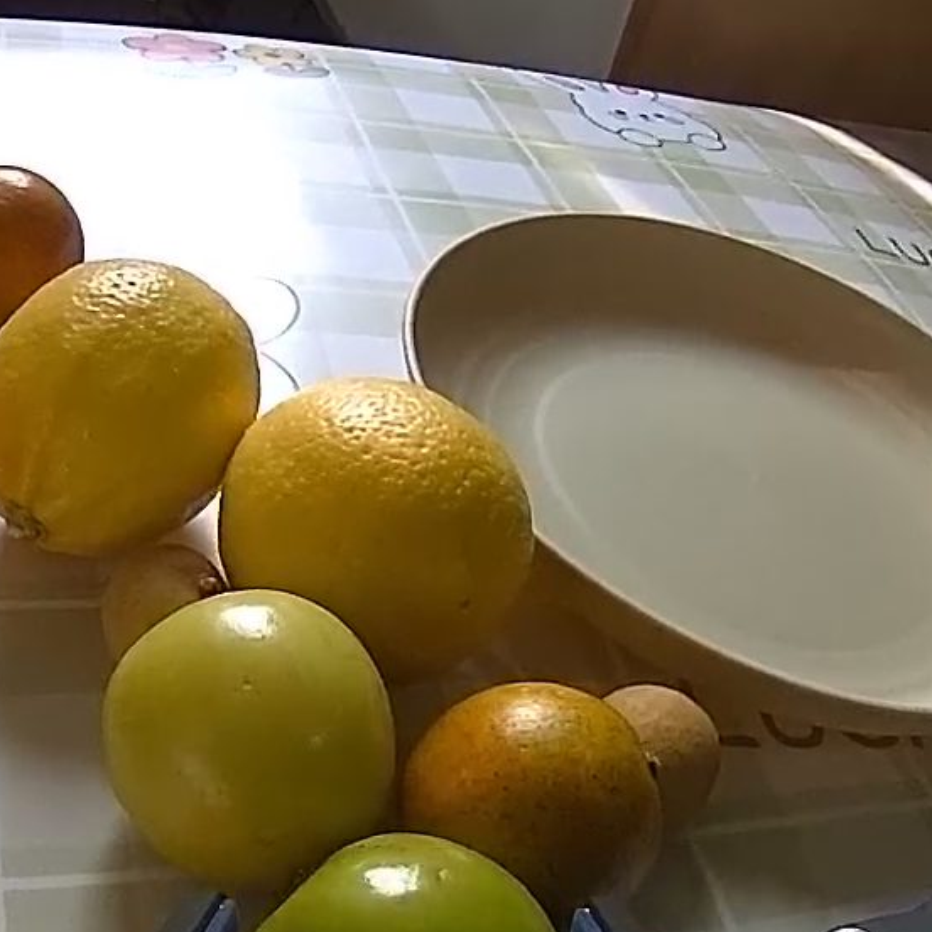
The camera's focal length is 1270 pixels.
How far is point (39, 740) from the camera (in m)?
0.216
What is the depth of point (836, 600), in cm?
29.2
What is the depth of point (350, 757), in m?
0.190
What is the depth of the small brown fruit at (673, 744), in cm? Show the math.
Physical span ~ 2.4 cm
Endpoints: (647, 685), (701, 804)
Apparent span = sqrt((701 - 647)**2 + (804 - 685)**2) = 131 px
Distance = focal length * physical span / apparent span = 1270 * 2.4 / 131 = 23.3 cm
